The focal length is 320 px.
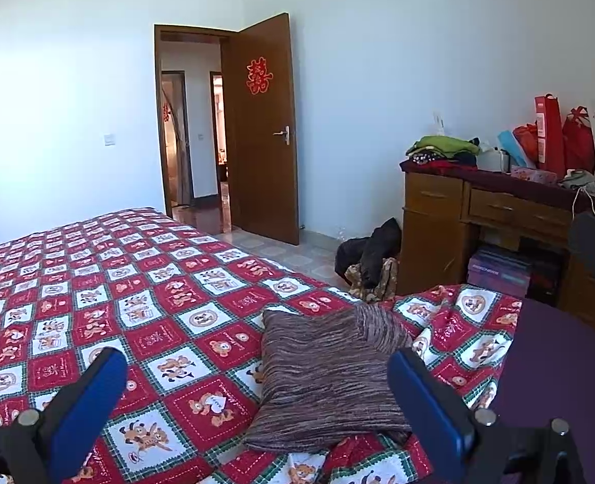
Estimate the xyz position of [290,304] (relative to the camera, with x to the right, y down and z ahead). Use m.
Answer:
(-0.012, 0.117, 0.579)

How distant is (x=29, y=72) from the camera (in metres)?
1.36

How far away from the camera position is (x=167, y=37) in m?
2.20

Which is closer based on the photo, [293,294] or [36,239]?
[293,294]

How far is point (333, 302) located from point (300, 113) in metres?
2.01

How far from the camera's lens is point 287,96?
2221 mm

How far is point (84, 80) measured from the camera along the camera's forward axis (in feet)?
5.52

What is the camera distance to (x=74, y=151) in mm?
1761

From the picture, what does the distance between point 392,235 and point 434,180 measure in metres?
0.58

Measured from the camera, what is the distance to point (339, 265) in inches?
73.96

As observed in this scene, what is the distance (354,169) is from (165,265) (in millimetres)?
1581

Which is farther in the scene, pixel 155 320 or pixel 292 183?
pixel 292 183

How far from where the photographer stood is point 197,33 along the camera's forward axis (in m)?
2.25

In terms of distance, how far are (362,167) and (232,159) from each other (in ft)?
4.60

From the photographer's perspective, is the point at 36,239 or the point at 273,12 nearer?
the point at 36,239

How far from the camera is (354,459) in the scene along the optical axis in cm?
24.1

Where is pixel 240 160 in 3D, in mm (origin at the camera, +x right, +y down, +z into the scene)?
(-507, -751, 2802)

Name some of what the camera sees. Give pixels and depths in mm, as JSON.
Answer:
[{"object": "door", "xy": [264, 131], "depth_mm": 2486}, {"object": "wooden desk", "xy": [494, 218], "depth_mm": 1077}, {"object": "brown striped knit garment", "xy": [328, 380], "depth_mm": 328}, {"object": "bed", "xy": [24, 300], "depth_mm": 542}]
